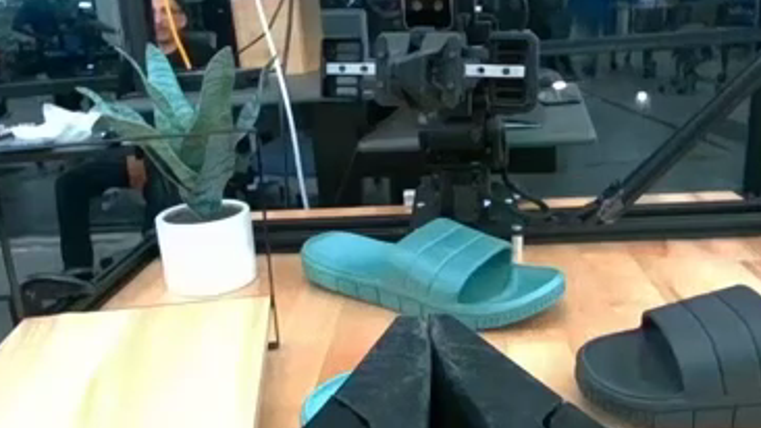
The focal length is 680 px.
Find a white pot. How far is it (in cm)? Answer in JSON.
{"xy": [211, 269], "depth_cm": 67.5}
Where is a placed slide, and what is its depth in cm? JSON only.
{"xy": [718, 368], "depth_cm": 39.7}
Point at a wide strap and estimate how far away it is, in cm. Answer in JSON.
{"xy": [445, 250], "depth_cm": 60.0}
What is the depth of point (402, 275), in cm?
59.2
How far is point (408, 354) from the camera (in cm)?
8.6
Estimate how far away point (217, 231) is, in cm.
66.8
